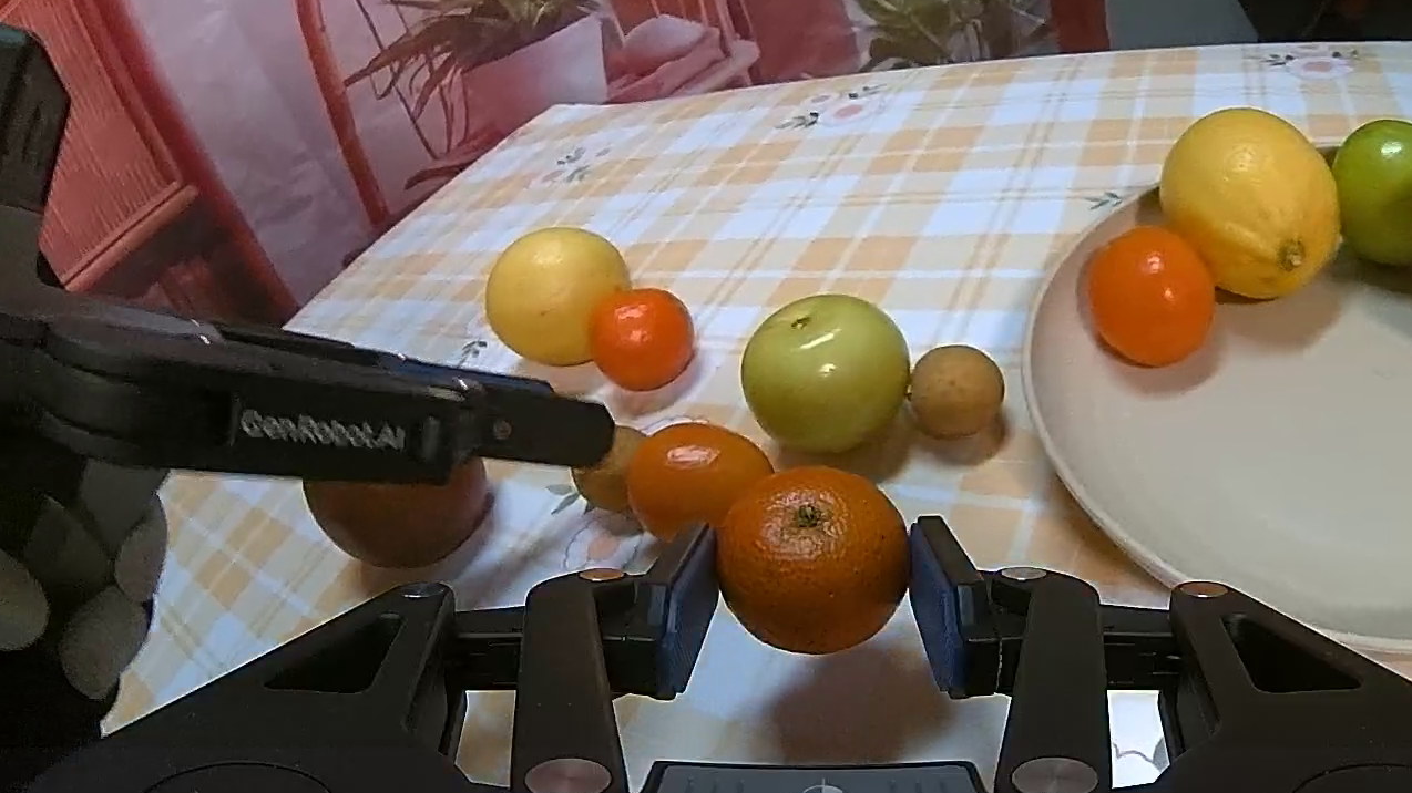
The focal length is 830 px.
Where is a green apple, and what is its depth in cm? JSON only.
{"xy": [829, 366], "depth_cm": 22.3}
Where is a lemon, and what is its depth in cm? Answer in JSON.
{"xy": [1248, 191], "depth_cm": 20.4}
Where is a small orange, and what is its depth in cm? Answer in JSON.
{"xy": [1149, 286], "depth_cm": 21.2}
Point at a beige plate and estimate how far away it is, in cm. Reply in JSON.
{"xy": [1408, 496], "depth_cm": 16.0}
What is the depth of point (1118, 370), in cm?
22.6
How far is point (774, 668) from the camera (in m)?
0.192
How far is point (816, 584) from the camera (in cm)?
12.7
